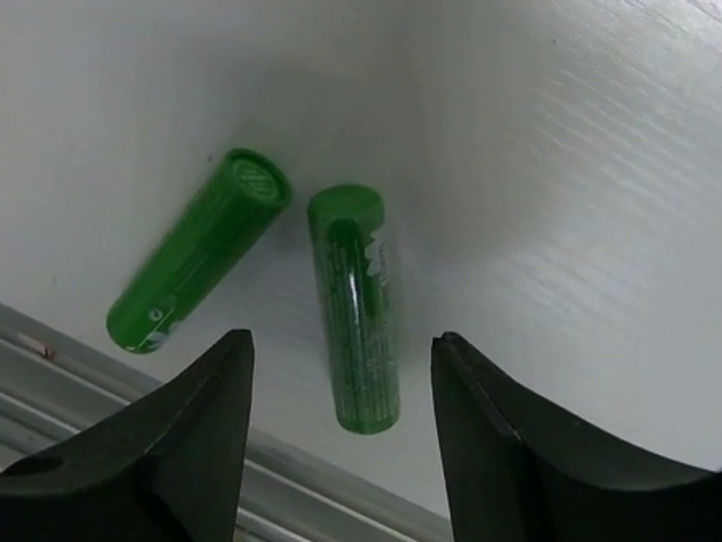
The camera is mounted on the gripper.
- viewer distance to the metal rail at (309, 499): 9 in.
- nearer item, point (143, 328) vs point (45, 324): Point (143, 328).
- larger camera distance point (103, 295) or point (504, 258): Point (103, 295).
